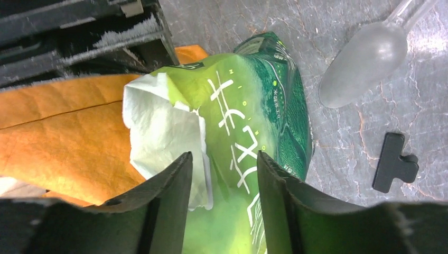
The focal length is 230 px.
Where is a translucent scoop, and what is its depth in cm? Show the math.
Pixel: (372, 55)
Edges: (359, 31), (396, 68)
Apparent size = √((396 - 359)² + (68 - 31)²) = 52 px
Physical size ≈ 5.8 cm
Depth = focal length × physical size / apparent size = 230 × 5.8 / 52 = 25.7 cm
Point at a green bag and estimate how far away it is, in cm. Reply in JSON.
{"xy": [218, 108], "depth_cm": 15.7}
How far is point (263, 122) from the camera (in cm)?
19.2
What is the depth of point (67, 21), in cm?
10.3
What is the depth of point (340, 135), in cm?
34.0
